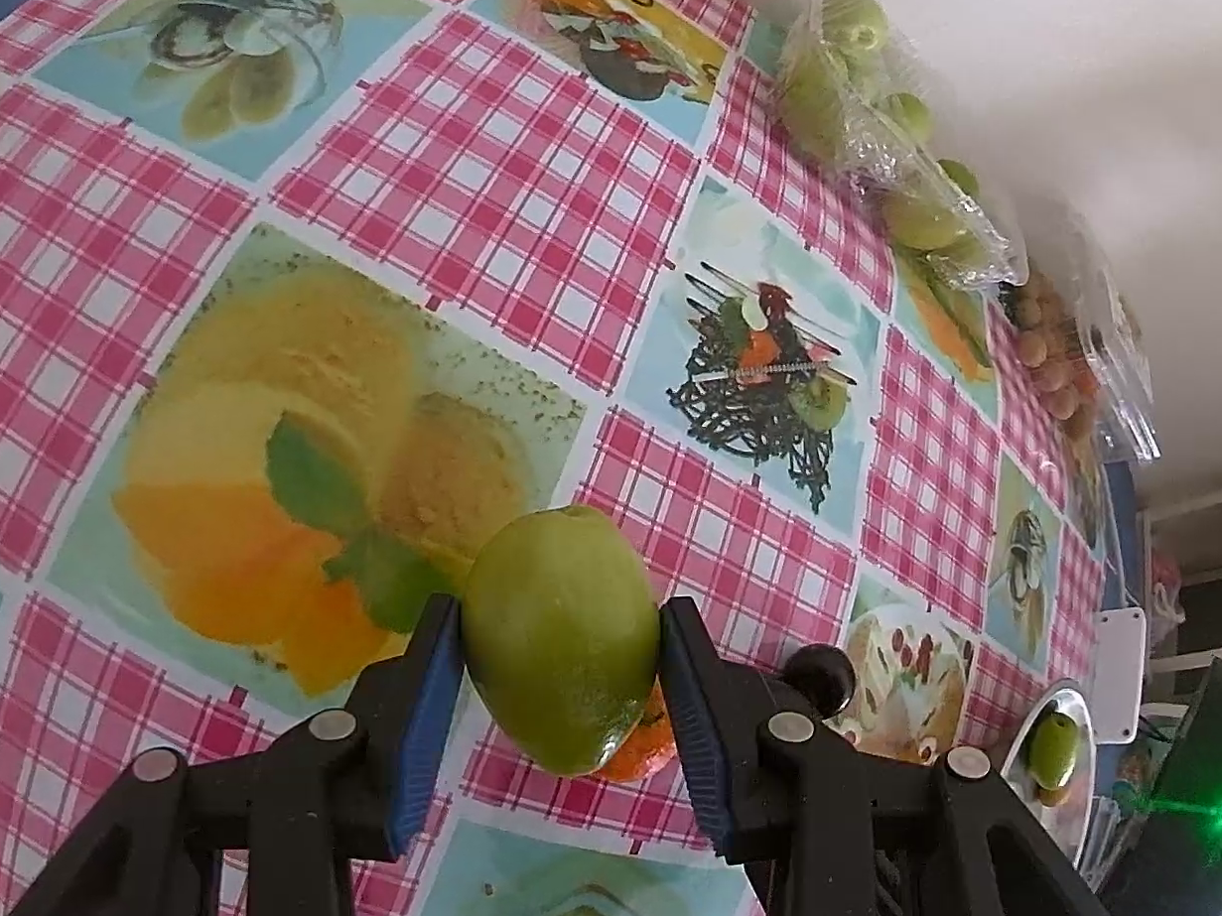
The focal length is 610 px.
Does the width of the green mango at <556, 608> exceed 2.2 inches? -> No
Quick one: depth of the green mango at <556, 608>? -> 4.0 inches
